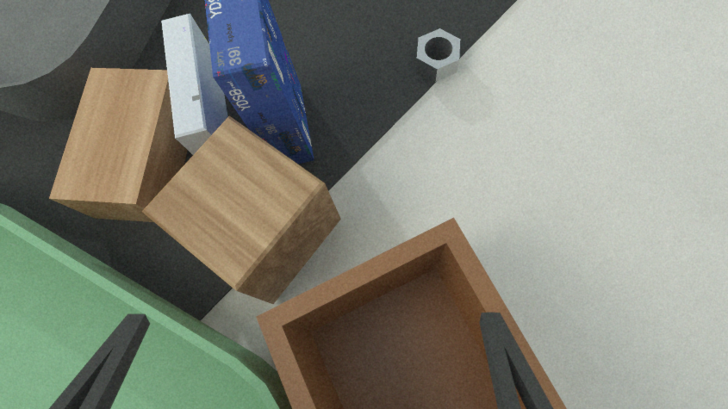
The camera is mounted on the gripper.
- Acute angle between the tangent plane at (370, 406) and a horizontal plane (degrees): 0
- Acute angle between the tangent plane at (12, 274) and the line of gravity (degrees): 90
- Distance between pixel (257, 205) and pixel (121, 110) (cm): 9
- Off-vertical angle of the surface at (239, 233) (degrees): 90
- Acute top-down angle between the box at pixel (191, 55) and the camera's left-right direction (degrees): 76
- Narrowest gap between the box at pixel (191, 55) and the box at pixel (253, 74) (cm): 2
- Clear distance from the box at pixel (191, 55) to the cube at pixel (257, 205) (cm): 1
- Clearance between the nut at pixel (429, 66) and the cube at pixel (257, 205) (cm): 8
